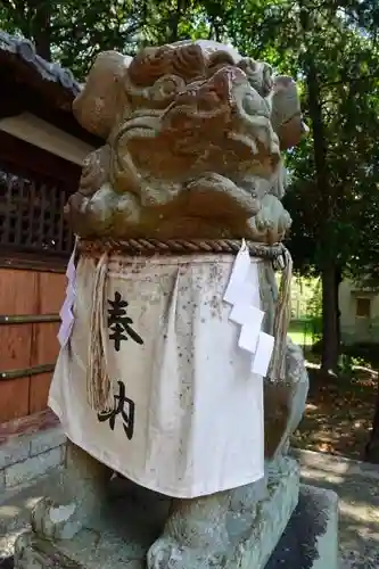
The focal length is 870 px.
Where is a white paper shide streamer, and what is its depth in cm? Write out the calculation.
Pixel: (248, 311)
Edge pixels: (242, 241), (262, 376)
Size in the image = √((262 − 242)² + (376 − 241)²) = 136 px
Actual size ≈ 24.7 cm
Distance from the camera = focal length × actual size / size in the image = 870 × 24.7 / 136 = 158.0 cm
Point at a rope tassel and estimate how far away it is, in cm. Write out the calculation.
Pixel: (98, 344)
Edge pixels: (98, 412), (104, 253)
Size in the image = √((104 − 98)² + (412 − 253)²) = 159 px
Actual size ≈ 29.6 cm
Distance from the camera = focal length × actual size / size in the image = 870 × 29.6 / 159 = 162.0 cm
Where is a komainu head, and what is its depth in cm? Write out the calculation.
Pixel: (186, 146)
Edge pixels: (85, 164), (302, 123)
Size in the image = √((302 − 85)² + (164 − 123)²) = 221 px
Actual size ≈ 39.8 cm
Distance from the camera = focal length × actual size / size in the image = 870 × 39.8 / 221 = 156.7 cm
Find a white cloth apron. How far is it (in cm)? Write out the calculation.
Pixel: (165, 377)
Edge pixels: (133, 258), (199, 495)
Size in the image = √((199 − 133)² + (495 − 258)²) = 246 px
Actual size ≈ 44.4 cm
Distance from the camera = focal length × actual size / size in the image = 870 × 44.4 / 246 = 157.0 cm
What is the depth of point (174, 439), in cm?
154.2
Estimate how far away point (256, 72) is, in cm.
161.5
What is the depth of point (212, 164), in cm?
154.7
